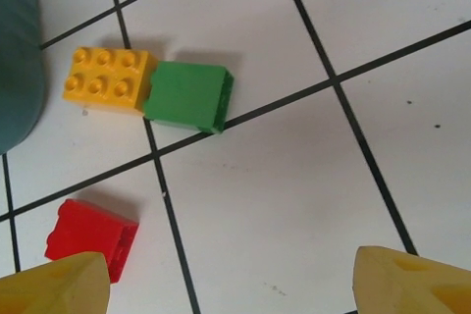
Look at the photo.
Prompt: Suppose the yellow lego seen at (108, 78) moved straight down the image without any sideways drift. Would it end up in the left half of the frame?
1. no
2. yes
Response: 2. yes

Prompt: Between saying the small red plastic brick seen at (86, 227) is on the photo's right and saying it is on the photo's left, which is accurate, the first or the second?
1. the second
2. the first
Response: 1. the second

